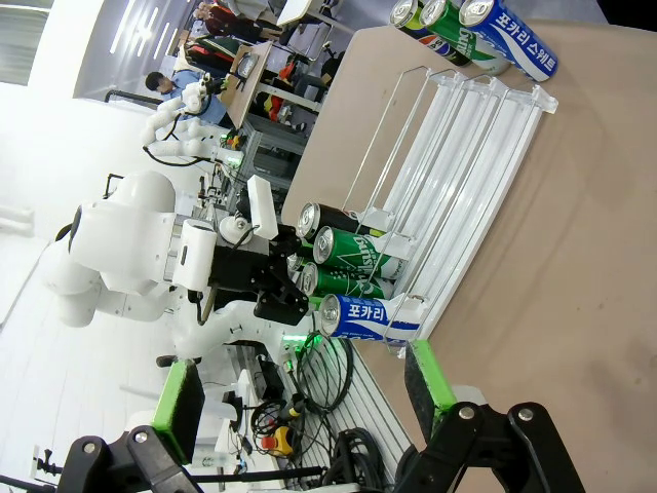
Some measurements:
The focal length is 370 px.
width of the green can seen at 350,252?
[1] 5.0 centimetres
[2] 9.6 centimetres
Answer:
1
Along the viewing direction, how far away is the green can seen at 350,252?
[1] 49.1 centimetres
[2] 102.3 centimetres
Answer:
1
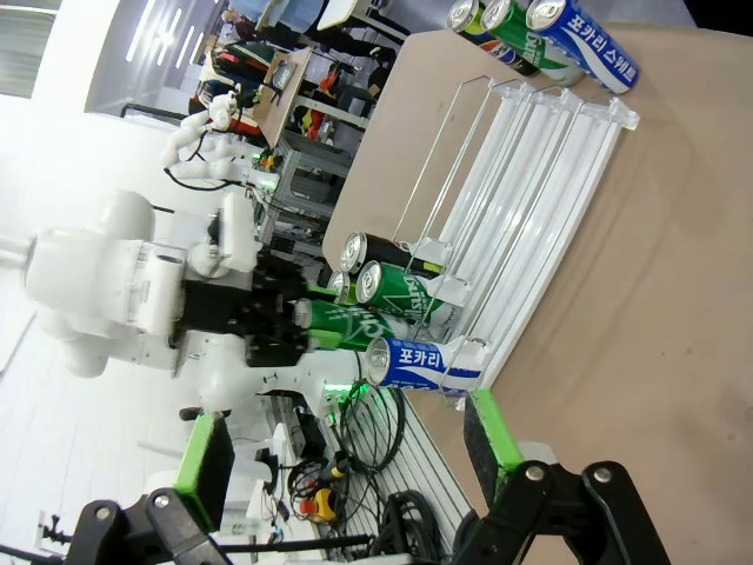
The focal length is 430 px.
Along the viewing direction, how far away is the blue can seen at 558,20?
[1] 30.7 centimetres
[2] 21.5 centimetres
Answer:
1
